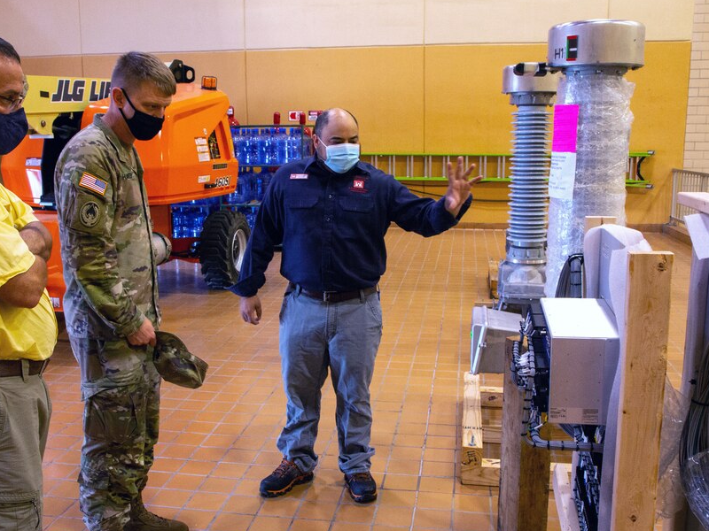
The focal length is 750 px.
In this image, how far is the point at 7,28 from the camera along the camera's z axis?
13434 millimetres

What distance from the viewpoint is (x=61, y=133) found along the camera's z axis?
6.54 meters

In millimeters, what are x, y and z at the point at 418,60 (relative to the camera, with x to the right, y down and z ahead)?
(1050, -3362, 12403)

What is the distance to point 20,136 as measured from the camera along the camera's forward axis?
7.03 feet

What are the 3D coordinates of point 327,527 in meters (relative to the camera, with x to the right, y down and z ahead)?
(-0.12, 1.16, 3.29)

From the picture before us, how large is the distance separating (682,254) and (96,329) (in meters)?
8.97

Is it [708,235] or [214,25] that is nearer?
[708,235]

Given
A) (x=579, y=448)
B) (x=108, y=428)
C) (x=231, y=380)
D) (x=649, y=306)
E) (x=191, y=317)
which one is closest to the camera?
(x=649, y=306)

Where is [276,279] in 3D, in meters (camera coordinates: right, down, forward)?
(-0.91, 0.16, 8.67)

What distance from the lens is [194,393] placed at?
4.98m

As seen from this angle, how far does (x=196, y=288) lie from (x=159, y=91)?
5583 mm

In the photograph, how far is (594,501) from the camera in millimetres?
2206

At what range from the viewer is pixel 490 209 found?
41.5 feet

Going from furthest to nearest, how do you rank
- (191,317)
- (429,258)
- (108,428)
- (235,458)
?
(429,258)
(191,317)
(235,458)
(108,428)

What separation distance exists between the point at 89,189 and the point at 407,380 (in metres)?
3.08

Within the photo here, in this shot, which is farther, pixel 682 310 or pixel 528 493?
pixel 682 310

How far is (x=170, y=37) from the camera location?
1303 cm

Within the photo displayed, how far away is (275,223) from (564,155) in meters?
1.43

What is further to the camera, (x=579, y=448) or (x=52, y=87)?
(x=52, y=87)

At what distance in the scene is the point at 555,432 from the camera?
347cm

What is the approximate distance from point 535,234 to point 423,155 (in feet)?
23.0

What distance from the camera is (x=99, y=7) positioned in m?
13.1

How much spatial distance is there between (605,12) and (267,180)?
19.6 ft
